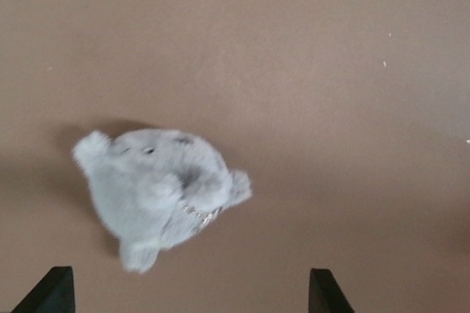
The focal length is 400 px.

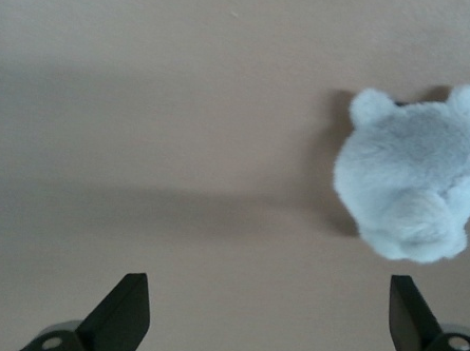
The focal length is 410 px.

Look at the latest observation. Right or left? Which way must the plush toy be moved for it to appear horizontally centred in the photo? Left
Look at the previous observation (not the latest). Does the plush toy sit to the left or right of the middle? Left
